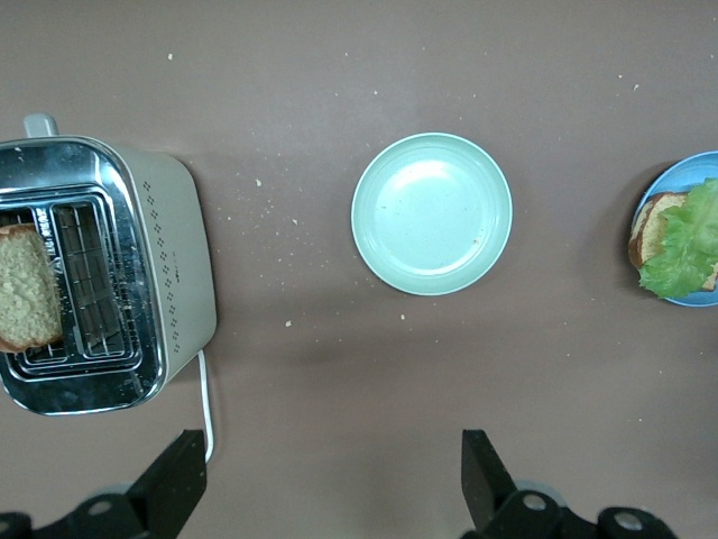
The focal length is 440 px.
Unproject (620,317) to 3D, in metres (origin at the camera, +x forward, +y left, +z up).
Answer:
(0.588, -0.352, -0.058)

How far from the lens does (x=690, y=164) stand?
1.768 ft

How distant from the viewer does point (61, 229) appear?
371 millimetres

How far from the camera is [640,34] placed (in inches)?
20.58

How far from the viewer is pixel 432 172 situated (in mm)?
540

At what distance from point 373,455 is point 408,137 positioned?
1.419 feet

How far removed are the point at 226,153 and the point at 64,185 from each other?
0.21 metres

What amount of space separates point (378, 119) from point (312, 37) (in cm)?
12.2

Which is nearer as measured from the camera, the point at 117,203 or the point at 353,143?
the point at 117,203

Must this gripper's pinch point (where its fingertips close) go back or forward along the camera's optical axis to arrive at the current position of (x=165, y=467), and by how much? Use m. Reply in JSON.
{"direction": "back", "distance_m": 0.042}

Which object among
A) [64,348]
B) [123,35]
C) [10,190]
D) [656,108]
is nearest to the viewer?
[10,190]

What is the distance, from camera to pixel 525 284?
1.888ft

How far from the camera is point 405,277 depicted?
55.8 cm

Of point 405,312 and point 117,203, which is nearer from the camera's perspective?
point 117,203

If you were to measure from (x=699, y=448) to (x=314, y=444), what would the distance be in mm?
557

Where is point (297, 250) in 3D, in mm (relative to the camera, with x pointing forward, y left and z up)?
(559, 83, 30)

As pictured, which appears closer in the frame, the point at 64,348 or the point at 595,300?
the point at 64,348

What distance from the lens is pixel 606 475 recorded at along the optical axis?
63.1 cm

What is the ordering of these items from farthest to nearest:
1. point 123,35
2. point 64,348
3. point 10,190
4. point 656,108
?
point 656,108 → point 123,35 → point 64,348 → point 10,190

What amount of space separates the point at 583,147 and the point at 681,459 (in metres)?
0.48

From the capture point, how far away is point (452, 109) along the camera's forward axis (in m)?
0.53

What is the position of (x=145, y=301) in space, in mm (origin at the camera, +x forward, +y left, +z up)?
(383, 192, -24)

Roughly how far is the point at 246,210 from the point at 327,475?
386 mm

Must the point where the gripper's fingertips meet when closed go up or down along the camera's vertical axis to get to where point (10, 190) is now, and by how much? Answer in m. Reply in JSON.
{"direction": "up", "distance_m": 0.132}

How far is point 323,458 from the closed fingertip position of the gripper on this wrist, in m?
0.49

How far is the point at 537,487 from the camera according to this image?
2.060 feet

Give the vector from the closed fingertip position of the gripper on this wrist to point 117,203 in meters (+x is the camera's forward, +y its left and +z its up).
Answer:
(0.200, 0.197, 0.122)
